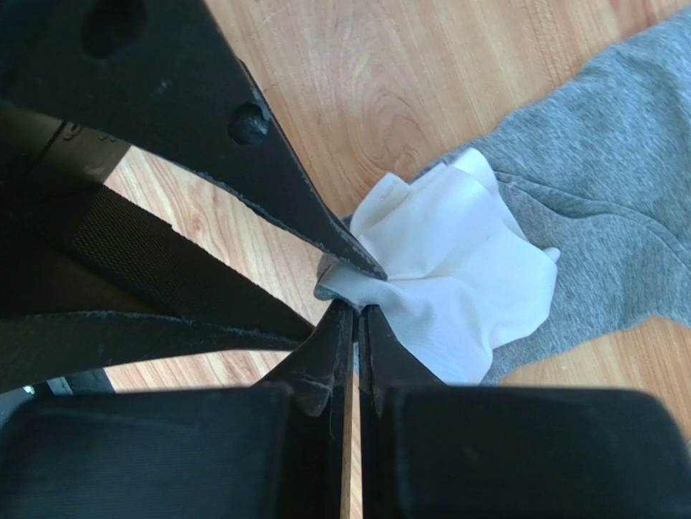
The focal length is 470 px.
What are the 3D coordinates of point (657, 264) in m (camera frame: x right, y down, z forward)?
(0.119, 0.002, 0.172)

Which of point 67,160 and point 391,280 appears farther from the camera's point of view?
point 391,280

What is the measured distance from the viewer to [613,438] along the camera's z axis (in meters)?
0.031

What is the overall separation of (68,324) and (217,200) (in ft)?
0.420

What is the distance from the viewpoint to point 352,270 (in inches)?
5.42

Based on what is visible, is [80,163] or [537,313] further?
[537,313]

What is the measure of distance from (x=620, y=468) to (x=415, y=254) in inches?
4.81

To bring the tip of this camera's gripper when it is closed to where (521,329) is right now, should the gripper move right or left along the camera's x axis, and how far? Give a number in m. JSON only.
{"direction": "right", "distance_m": 0.060}

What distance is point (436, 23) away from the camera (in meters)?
0.176

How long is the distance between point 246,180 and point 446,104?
0.122 meters

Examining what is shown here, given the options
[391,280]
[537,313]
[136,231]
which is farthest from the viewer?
[537,313]

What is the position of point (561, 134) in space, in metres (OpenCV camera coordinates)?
(0.081, -0.047, 0.171)

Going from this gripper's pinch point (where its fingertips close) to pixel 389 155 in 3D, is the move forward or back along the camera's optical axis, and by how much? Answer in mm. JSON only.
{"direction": "forward", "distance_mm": 39}

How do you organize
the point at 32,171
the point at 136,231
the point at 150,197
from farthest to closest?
the point at 150,197 → the point at 136,231 → the point at 32,171

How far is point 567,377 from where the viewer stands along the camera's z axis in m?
0.199

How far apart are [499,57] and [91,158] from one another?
14.6 centimetres

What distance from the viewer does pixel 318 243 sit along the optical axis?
0.113 metres

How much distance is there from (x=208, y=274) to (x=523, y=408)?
0.337ft

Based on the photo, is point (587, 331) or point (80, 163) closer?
point (80, 163)

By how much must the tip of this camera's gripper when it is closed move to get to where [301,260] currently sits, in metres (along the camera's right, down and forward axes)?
(-0.023, -0.016, 0.052)

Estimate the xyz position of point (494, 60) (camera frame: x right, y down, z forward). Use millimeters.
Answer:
(58, -77, 176)

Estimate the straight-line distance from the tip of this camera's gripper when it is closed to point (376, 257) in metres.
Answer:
0.018

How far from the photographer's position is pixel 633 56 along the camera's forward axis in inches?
6.26

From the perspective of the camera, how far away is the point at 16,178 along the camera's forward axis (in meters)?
0.083

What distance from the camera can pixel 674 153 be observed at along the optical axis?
16.5 centimetres

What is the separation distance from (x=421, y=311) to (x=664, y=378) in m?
0.127

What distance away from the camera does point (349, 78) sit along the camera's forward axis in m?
0.184
